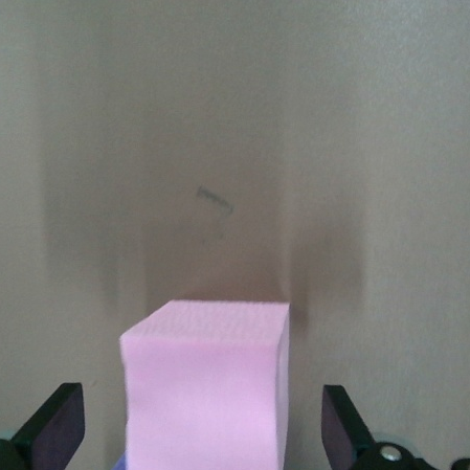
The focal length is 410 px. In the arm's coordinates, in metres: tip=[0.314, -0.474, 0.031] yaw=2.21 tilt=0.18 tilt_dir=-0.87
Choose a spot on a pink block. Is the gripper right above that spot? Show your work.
Pink block: at (205, 401)
Spot straight below the gripper: (202, 408)
Gap right in the image ≈ 0.005 m
Gap up in the image ≈ 0.012 m
Image right, in the arm's axes = (cos(yaw), sin(yaw)) = (cos(2.21), sin(2.21)) = (-0.597, 0.803)
Image up, in the arm's axes = (-sin(yaw), cos(yaw)) = (-0.803, -0.597)
Move = gap right * image right + gap up * image up = 0.005 * (-0.597, 0.803) + 0.012 * (-0.803, -0.597) = (-0.013, -0.003) m
Goal = tip + move = (0.314, -0.474) + (-0.013, -0.003) = (0.301, -0.477) m
Length of the move = sqrt((-0.013)^2 + (-0.003)^2) = 0.013 m
Lined up (within 0.02 m)? 0.013 < 0.02, so yes
